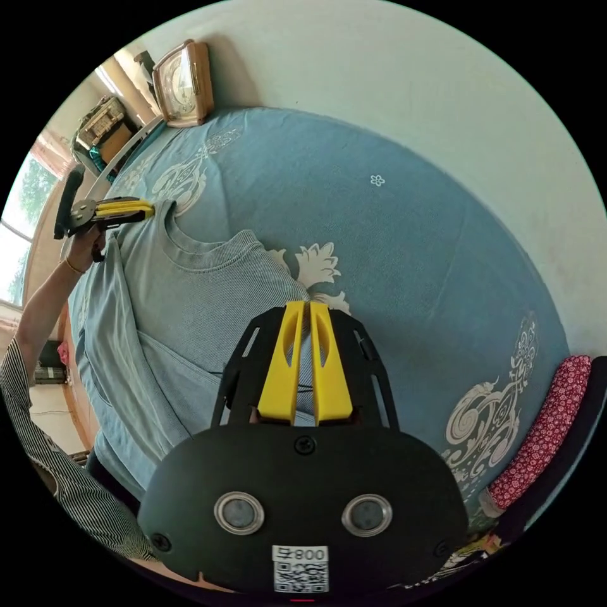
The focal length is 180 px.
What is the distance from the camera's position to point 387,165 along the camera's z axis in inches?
10.29

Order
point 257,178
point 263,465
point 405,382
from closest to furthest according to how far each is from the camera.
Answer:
point 263,465 < point 405,382 < point 257,178

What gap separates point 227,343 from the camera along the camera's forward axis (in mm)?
252

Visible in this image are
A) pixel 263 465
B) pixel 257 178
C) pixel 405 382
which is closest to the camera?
pixel 263 465

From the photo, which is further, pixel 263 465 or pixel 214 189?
pixel 214 189

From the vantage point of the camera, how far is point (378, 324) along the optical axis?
234 millimetres

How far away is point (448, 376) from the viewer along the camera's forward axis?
21.1cm

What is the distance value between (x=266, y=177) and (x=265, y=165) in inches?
1.63

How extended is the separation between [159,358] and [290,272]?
0.952ft

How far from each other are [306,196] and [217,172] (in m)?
0.25

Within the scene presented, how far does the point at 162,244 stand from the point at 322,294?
1.165ft

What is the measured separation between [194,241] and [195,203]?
11.1 centimetres

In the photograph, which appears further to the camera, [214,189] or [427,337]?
[214,189]

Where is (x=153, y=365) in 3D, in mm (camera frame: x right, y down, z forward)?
(-291, 104, 251)

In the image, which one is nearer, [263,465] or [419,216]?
[263,465]

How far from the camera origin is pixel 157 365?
9.95 inches

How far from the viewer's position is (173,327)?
26.8 cm

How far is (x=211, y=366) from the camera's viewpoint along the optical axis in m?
0.25

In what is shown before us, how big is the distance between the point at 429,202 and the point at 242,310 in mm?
374

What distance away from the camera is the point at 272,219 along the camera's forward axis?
27.2cm

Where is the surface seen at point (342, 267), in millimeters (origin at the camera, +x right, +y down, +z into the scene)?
(50, -62, 249)

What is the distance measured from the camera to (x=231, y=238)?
27.5 centimetres

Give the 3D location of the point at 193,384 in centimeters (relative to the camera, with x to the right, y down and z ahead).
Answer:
(-18.7, 12.2, 24.4)
